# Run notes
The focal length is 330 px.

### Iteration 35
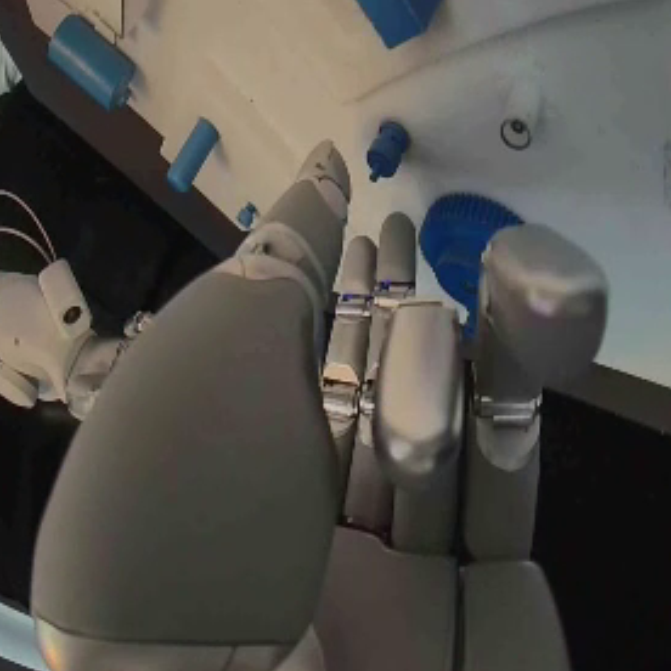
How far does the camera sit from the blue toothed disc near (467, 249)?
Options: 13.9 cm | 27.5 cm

13.9 cm

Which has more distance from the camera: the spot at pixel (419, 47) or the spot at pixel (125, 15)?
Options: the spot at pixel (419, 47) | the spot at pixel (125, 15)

the spot at pixel (125, 15)

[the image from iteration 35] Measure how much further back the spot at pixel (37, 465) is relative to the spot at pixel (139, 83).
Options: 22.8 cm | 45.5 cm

45.5 cm


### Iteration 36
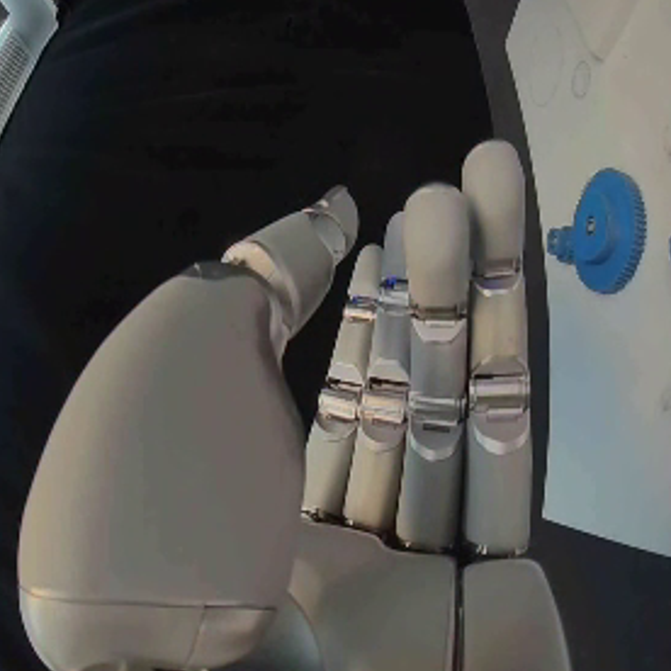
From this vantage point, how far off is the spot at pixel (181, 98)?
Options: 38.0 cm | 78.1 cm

78.1 cm

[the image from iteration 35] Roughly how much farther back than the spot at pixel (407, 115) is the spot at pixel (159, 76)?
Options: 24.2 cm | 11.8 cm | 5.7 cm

5.7 cm


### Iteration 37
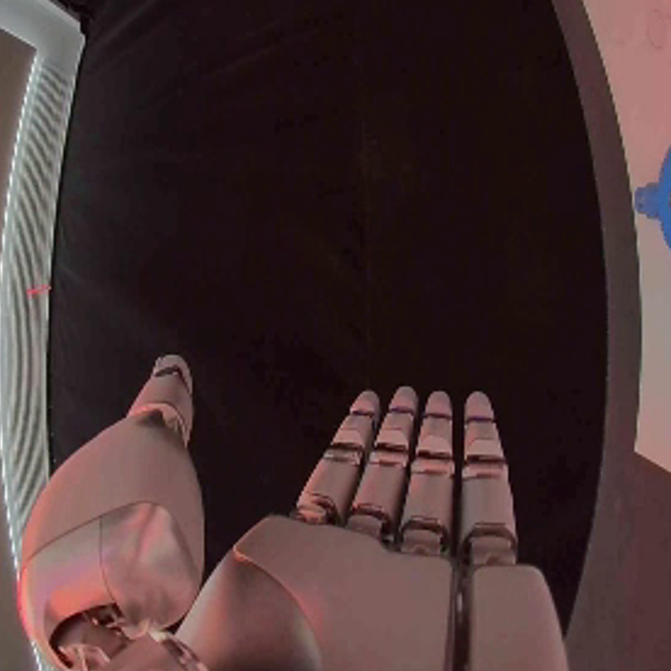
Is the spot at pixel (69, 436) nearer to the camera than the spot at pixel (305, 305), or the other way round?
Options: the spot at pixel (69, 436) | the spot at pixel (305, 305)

the spot at pixel (305, 305)

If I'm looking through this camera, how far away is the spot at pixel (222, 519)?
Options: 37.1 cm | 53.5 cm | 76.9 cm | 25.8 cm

76.9 cm

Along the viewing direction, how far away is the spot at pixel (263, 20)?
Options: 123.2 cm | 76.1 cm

76.1 cm

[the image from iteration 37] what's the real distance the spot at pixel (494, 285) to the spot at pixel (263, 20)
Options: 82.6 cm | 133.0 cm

82.6 cm

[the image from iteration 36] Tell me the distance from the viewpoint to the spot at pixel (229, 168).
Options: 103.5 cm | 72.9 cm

72.9 cm

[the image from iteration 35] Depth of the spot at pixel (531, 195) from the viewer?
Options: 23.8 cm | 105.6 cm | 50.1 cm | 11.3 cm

11.3 cm

